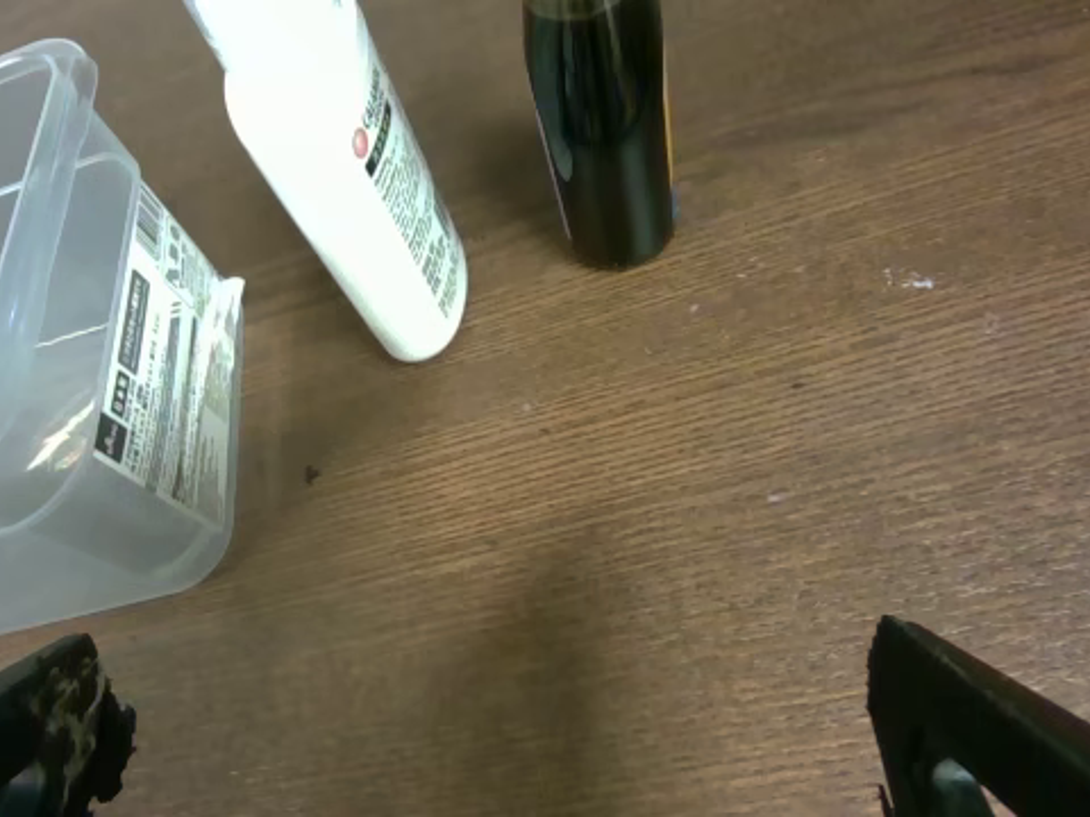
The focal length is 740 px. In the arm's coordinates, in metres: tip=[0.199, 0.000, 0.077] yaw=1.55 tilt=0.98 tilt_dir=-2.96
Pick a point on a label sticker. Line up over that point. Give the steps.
Label sticker: pixel (162, 439)
Where the gripper would land: (571, 744)
Gap right in the image ≈ -0.096 m
Gap up in the image ≈ 0.072 m
Image right, in the arm's axes = (cos(yaw), sin(yaw)) = (cos(1.55), sin(1.55)) = (0.021, 1.000)
Image up, in the arm's axes = (-sin(yaw), cos(yaw)) = (-1.000, 0.021)
Move = gap right * image right + gap up * image up = -0.096 * (0.021, 1.000) + 0.072 * (-1.000, 0.021) = (-0.074, -0.094) m
Goal = tip + move = (0.199, 0.000) + (-0.074, -0.094) = (0.125, -0.094) m
Length of the move = sqrt((-0.074)^2 + (-0.094)^2) = 0.120 m
Lined up before moving (within 0.02 m)? 0.120 >= 0.02, so no
